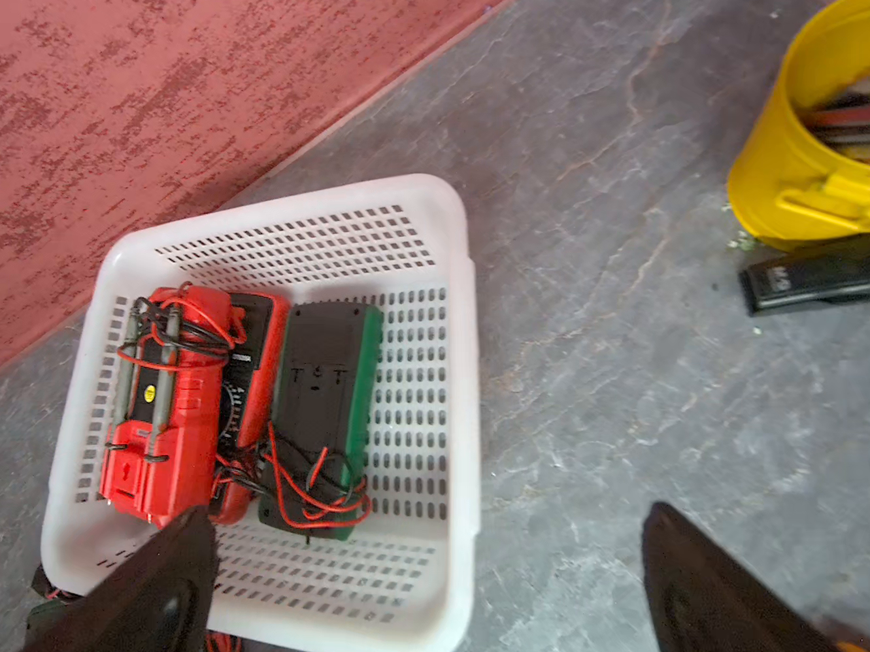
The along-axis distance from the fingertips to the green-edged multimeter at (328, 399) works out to 21.4 cm.
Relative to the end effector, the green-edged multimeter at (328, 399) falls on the left.
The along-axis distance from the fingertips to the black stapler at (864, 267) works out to 16.2 cm.
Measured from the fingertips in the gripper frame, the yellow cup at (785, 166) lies 19.3 cm to the right, 3.4 cm up and 17.5 cm forward.
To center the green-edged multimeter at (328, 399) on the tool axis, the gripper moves 7.7 cm to the left and 14.9 cm down.
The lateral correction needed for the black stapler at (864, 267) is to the right.
